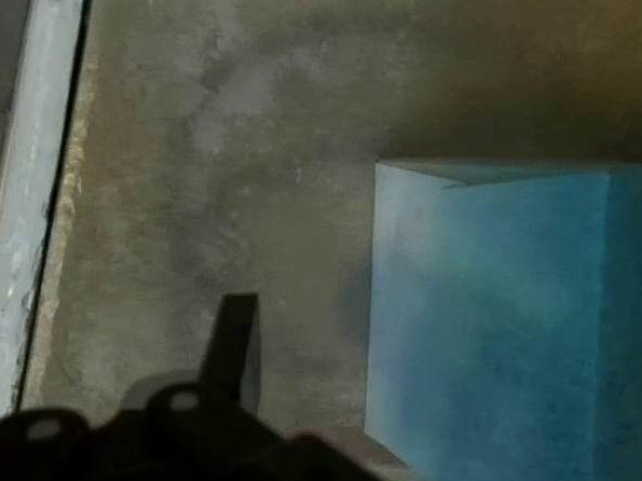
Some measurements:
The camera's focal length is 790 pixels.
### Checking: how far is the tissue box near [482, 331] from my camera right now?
0.236 metres

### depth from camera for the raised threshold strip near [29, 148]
0.265 metres

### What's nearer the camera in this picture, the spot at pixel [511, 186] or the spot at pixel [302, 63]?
The spot at pixel [511, 186]

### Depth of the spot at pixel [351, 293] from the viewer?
0.306 metres

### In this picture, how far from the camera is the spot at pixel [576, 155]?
0.338 metres

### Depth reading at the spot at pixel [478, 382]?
0.239 metres

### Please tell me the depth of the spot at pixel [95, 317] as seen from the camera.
0.271 metres

